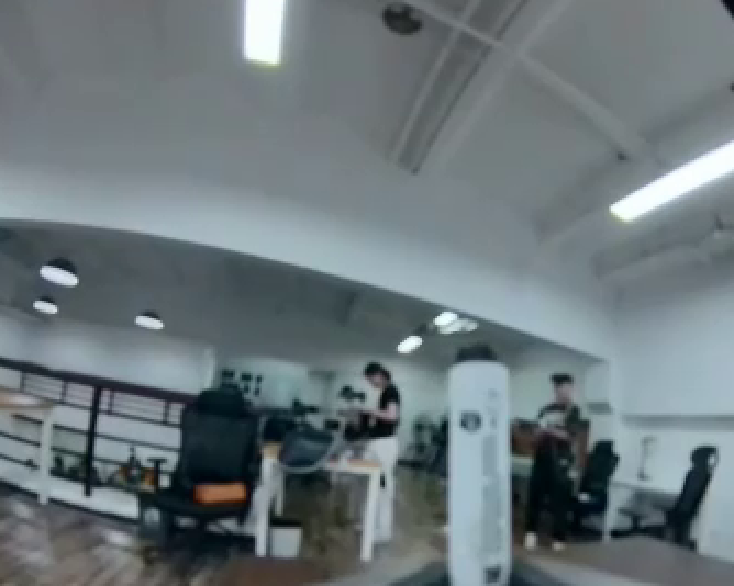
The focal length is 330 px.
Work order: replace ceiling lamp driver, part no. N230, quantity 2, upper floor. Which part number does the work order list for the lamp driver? Part no. N230
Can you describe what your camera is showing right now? It shows a blurry, tilted view of a bright indoor workspace with desks, office chairs, two standing people and an upright cylindrical object close to the camera.
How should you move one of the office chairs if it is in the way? Hold it by the backrest and push it slowly, making sure nobody is in its path.
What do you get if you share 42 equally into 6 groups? Each group gets 7.
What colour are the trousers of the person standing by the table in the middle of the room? That person's trousers are white.
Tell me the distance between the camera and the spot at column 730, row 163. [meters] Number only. 1.27
